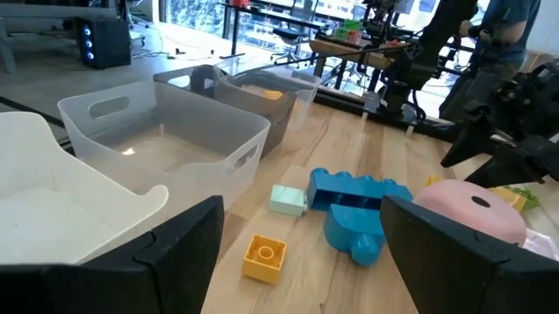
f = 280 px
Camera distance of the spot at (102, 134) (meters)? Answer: Around 0.350m.
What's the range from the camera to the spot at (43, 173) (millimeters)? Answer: Around 283mm.
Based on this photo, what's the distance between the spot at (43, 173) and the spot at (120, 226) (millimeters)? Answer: Around 111mm.
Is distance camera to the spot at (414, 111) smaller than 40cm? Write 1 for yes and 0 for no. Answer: 0
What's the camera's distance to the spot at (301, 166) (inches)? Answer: Around 17.1in.
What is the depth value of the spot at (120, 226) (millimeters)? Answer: Around 252mm.
